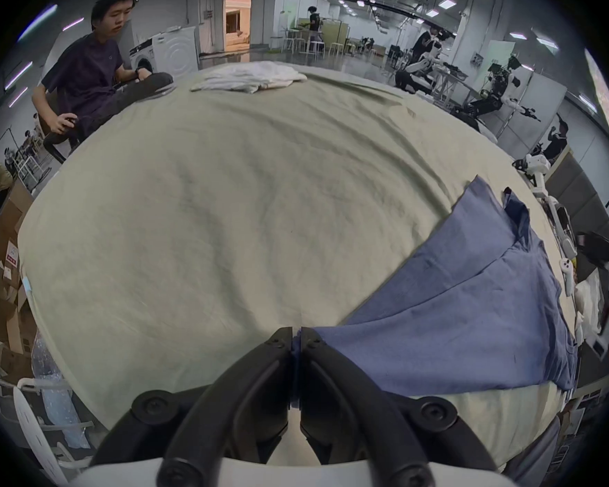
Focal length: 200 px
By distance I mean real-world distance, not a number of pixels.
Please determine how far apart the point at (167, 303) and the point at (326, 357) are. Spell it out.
Thirteen centimetres.
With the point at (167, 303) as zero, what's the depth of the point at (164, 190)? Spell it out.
Six centimetres.
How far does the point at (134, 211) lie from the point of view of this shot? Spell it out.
Seventeen centimetres.
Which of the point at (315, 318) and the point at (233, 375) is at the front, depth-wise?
The point at (233, 375).
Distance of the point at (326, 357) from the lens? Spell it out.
Eight centimetres.
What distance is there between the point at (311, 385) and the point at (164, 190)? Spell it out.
Twenty-four centimetres.
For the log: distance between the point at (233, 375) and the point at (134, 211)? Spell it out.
Twenty-two centimetres.
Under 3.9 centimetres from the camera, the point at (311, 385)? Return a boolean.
False
